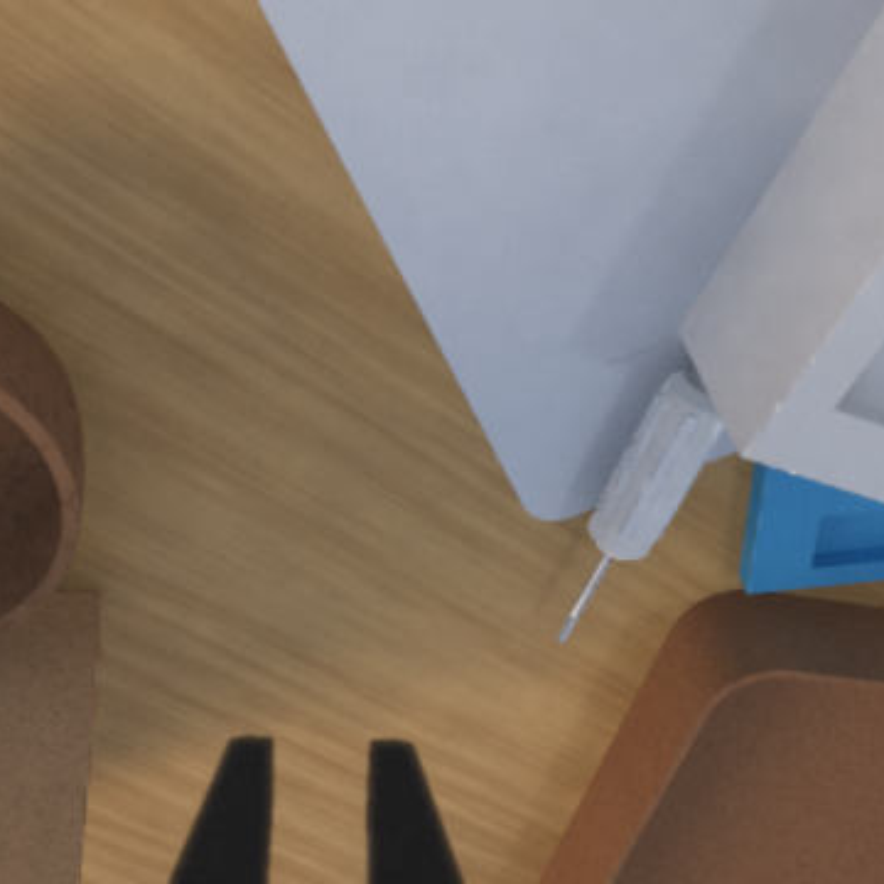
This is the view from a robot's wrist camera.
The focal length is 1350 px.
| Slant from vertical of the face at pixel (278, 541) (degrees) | 90 |
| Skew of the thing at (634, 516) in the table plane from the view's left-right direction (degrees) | 70 |
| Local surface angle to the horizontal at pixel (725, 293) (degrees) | 90 |
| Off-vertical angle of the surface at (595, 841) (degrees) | 0 |
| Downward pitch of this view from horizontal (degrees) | 52 |
